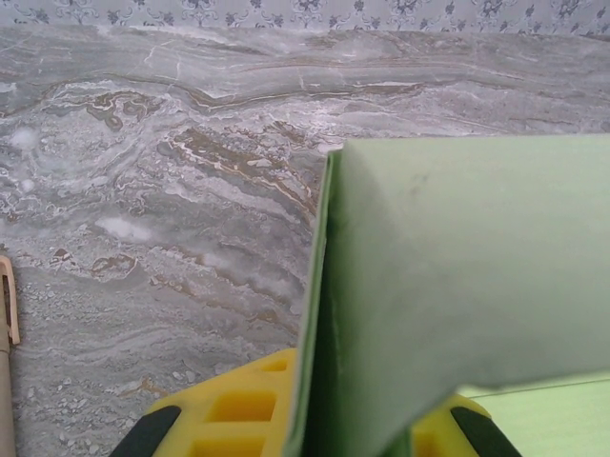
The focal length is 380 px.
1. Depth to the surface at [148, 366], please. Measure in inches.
roughly 6.7 in
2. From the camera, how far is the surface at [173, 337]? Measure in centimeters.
roughly 18.0 cm
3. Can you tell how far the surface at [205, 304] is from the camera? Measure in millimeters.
roughly 193 mm
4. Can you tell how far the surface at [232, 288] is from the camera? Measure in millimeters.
roughly 200 mm
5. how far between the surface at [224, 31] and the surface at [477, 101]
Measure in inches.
roughly 10.1 in
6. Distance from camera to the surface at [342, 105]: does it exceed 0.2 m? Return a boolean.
true
